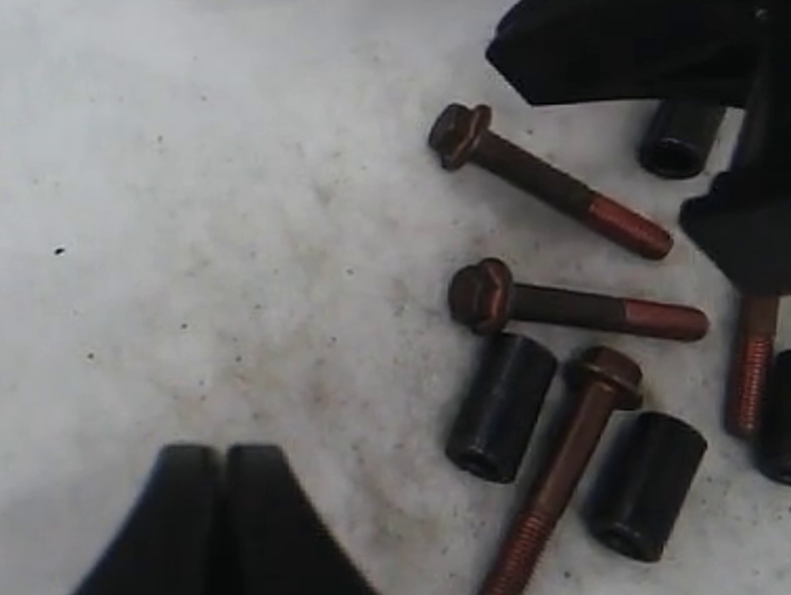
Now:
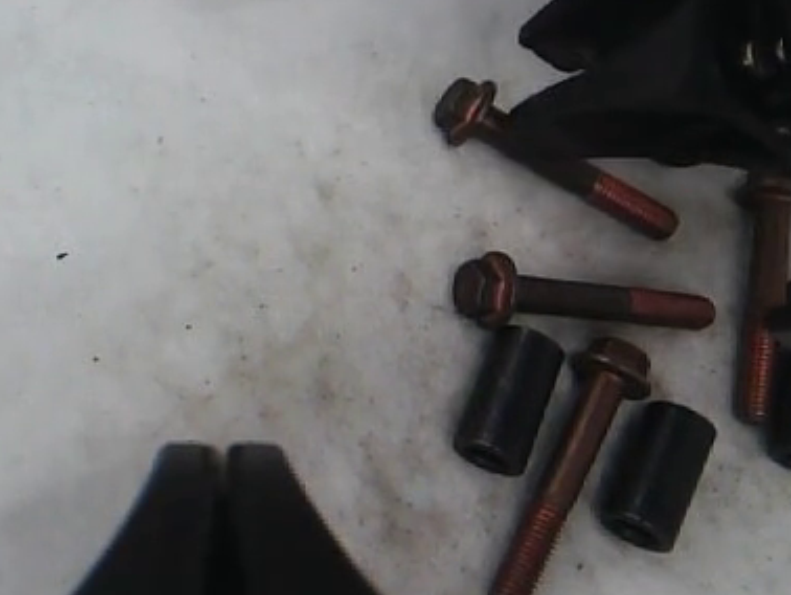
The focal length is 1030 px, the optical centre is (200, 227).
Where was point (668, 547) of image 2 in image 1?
[656, 558]
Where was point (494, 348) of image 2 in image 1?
[489, 355]
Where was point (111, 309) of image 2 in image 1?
[108, 306]
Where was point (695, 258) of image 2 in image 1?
[689, 271]
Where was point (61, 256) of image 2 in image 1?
[58, 252]
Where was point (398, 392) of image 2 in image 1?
[392, 397]
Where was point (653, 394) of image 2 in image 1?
[645, 405]
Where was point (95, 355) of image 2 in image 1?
[90, 352]
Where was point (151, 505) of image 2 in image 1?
on the gripper
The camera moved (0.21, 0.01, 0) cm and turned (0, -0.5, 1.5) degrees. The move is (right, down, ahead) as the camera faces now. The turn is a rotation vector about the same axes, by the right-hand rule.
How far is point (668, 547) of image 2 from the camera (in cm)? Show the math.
Match in image 1: (656, 558)
Lens distortion: small
Without the rotation = (656, 558) rotated by (0, 0.5, -1.5) degrees = (675, 547)
Shift in x = 675 − 668 = 7 px, too small to triangulate
Depth ≈ 25.3 cm
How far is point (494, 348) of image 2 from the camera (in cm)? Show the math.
Match in image 1: (489, 355)
Lens distortion: small
Without the rotation = (489, 355) rotated by (0, 0.5, -1.5) degrees = (502, 348)
Shift in x = 502 − 494 = 8 px, too small to triangulate
Depth ≈ 26.3 cm
